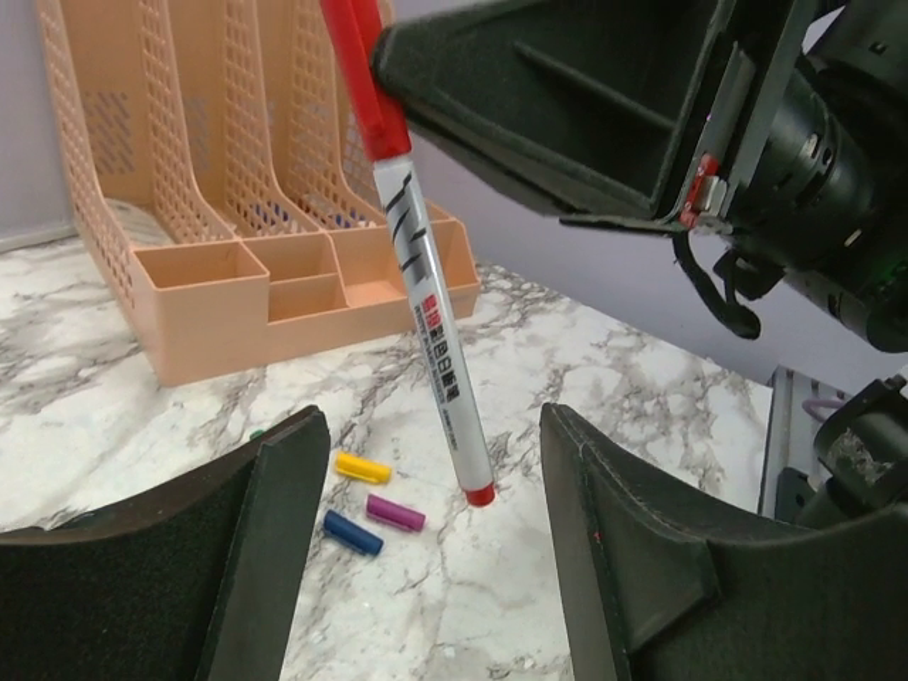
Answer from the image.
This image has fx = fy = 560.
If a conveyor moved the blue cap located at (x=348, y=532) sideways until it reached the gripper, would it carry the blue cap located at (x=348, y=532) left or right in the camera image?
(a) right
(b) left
a
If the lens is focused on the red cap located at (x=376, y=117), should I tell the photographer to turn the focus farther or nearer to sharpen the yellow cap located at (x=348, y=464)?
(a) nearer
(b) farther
b
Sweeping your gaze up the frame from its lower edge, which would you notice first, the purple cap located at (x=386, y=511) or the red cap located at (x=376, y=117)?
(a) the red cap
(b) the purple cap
b
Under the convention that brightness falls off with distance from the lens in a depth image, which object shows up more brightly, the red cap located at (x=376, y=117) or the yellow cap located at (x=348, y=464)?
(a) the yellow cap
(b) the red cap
b
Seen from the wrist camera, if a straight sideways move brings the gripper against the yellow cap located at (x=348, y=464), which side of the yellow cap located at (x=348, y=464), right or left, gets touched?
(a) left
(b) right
b
